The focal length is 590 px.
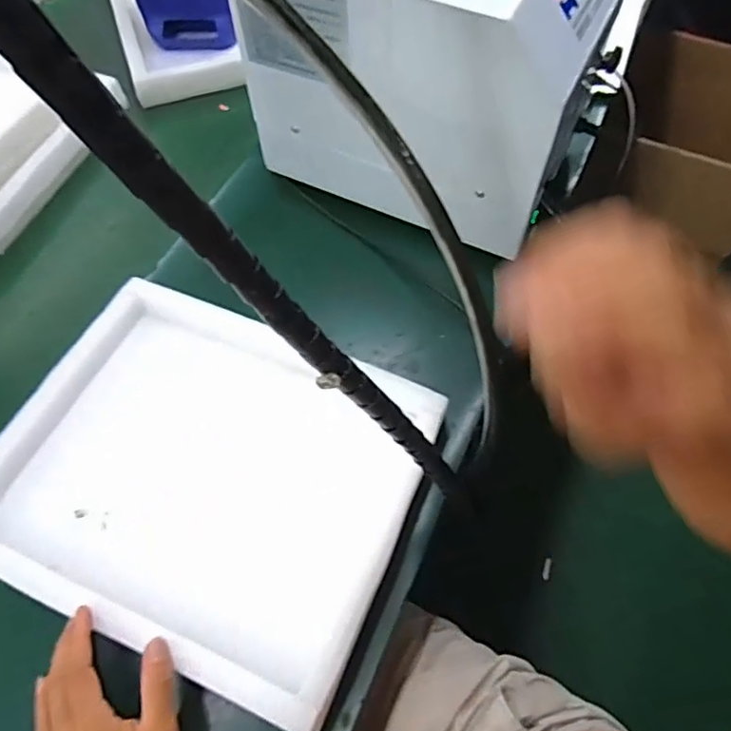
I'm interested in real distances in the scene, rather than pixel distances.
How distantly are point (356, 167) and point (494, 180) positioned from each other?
160 millimetres

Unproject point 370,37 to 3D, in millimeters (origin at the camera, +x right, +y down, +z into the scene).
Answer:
(4, -291, 498)

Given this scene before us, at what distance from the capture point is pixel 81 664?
1.415 ft

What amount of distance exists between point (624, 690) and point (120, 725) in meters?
1.307

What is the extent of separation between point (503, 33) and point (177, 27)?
606 millimetres

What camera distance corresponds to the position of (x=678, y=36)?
4.343 ft

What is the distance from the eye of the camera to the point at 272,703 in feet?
1.417

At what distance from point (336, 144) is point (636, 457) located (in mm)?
515

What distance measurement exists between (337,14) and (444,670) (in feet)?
1.984

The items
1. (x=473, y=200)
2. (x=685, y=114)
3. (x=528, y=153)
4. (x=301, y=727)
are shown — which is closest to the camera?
(x=301, y=727)

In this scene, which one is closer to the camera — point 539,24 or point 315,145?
point 539,24

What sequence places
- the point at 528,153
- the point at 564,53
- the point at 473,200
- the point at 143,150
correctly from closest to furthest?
1. the point at 143,150
2. the point at 564,53
3. the point at 528,153
4. the point at 473,200

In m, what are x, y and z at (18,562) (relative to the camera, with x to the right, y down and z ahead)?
(-0.273, 0.153, 0.481)

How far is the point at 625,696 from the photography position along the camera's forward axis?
1.374 meters

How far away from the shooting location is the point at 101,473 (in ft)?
1.782

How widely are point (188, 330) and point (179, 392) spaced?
0.064 metres

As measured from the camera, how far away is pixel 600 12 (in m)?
0.520

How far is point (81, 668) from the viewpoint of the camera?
0.431 metres

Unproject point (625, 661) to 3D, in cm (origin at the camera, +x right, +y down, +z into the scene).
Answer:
(58.9, 66.0, 137.5)

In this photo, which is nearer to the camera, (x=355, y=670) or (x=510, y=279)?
(x=510, y=279)

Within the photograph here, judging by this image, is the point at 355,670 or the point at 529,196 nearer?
the point at 355,670

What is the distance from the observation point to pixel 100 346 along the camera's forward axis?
1.913ft

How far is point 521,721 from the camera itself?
1.691 ft
